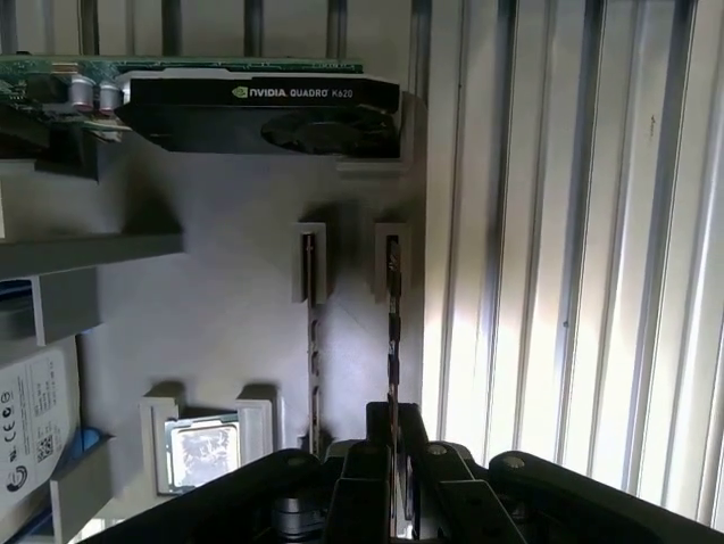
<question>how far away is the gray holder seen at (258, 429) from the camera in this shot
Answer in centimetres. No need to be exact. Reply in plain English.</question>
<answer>About 21 centimeters from the camera.</answer>
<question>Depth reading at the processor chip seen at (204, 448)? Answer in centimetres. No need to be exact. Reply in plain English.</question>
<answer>The camera is 22 centimeters from the processor chip seen at (204, 448).</answer>
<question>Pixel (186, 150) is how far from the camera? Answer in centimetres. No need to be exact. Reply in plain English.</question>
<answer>19 centimeters from the camera.</answer>
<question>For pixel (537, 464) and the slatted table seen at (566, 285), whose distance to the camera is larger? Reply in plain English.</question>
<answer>Probably the slatted table seen at (566, 285).</answer>
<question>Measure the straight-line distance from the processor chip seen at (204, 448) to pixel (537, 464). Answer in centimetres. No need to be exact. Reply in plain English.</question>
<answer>I get 17 centimeters.</answer>
